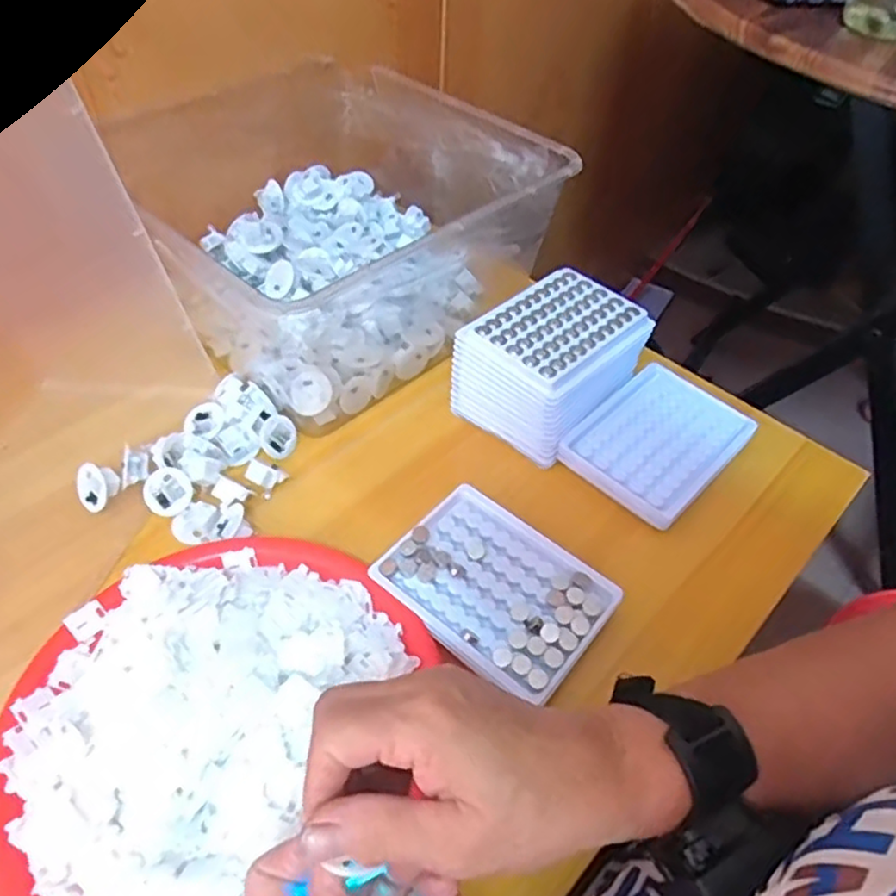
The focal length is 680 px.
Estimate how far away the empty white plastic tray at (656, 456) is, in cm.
51.6
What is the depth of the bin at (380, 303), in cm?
59.3
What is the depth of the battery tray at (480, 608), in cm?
42.2
